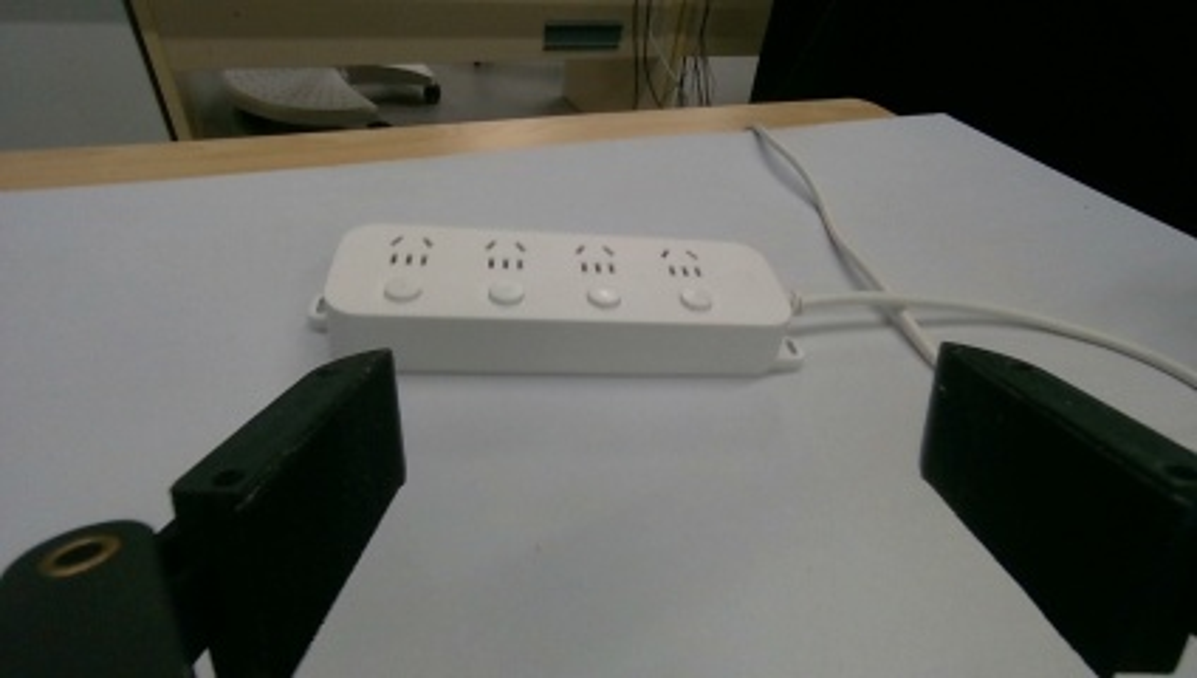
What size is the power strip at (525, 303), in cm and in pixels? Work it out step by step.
True size ≈ 19.9 cm
Endpoints: (323, 294), (794, 315)
Size in pixels = √((794 - 323)² + (315 - 294)²) = 471 px
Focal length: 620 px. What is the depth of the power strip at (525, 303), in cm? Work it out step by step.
Depth = focal length · true size / size in pixels = 620 · 19.9 / 471 = 26.2 cm
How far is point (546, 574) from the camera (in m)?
0.20
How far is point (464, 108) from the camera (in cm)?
207.7
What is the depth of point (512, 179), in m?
0.40
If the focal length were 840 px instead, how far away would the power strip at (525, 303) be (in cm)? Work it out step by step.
Depth = focal length · true size / size in pixels = 840 · 19.9 / 471 = 35.5 cm
